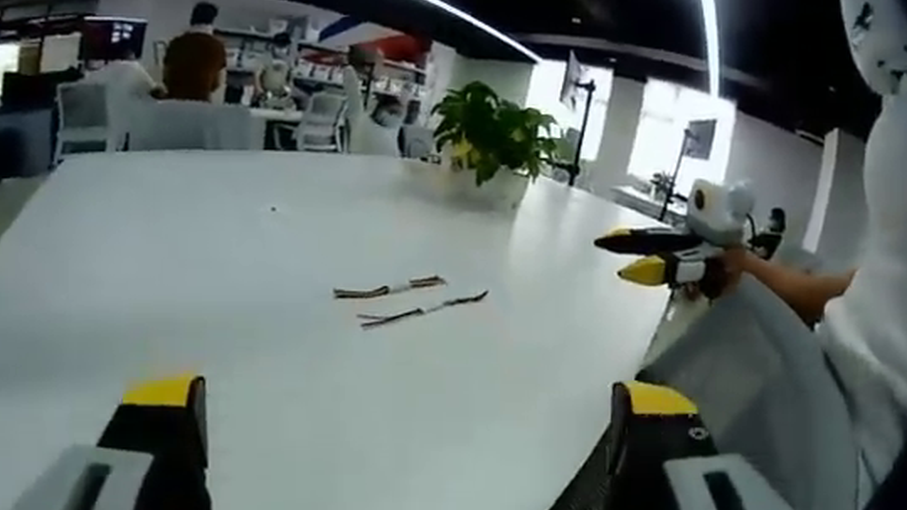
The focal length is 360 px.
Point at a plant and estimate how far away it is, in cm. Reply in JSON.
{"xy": [492, 133], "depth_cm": 86.6}
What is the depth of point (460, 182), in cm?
93.5
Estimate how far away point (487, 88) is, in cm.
95.5
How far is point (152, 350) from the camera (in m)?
0.225
